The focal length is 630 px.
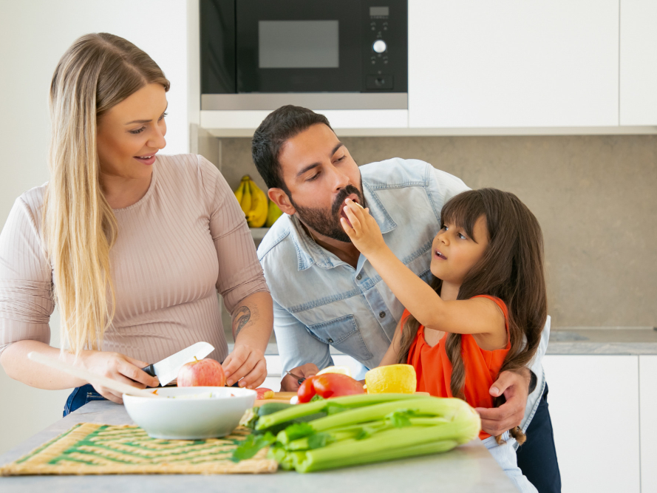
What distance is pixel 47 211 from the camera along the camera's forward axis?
1.16 meters

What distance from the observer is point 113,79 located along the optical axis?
116cm

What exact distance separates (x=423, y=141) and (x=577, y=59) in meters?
0.73

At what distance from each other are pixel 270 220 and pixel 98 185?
1.48 meters

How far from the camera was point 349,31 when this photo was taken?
246 cm

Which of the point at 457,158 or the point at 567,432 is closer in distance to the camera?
the point at 567,432

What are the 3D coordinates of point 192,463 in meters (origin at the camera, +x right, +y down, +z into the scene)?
(-0.14, 0.23, 0.66)

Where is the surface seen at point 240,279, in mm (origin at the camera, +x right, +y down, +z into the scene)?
(-188, 71, 1348)

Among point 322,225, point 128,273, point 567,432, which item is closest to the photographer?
point 128,273

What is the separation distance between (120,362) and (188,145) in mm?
1494

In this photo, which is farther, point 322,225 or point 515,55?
point 515,55

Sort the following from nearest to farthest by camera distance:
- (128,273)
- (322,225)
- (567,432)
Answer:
(128,273) < (322,225) < (567,432)

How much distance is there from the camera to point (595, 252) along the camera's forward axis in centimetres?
279

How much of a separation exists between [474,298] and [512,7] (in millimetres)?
1514

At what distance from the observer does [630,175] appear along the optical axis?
2.77 metres

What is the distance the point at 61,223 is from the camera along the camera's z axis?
3.76 feet

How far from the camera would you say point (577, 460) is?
87.5 inches

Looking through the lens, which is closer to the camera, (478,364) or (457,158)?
(478,364)

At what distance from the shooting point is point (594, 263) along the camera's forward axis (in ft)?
9.16

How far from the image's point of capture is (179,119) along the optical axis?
2.33 m

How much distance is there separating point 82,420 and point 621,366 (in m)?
1.91

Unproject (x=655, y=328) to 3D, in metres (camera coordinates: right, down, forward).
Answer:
(1.41, 0.35, 2.70)

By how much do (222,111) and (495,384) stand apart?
166cm
